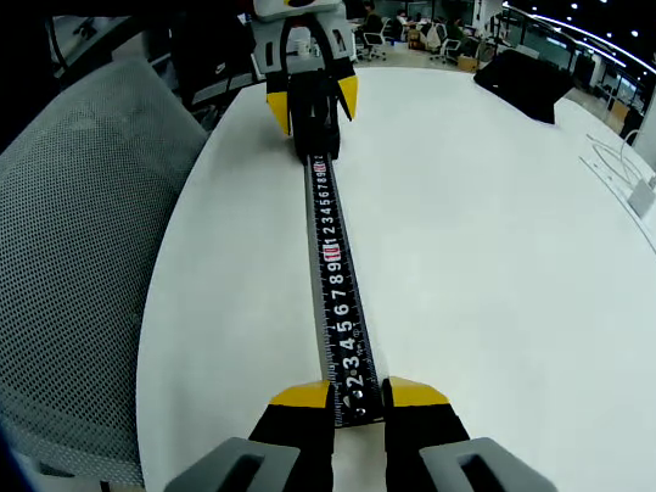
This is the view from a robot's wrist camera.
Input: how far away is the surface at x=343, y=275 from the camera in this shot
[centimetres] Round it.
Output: Roughly 15cm.
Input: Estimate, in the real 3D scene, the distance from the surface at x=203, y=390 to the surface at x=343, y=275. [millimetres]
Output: That's roughly 114mm.
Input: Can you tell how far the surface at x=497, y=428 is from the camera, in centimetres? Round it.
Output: The surface at x=497, y=428 sits about 9cm away.
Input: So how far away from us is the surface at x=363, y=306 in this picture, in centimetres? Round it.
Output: The depth is 15cm.
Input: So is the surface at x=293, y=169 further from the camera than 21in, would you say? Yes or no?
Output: no
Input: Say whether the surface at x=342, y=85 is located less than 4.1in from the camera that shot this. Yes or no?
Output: no
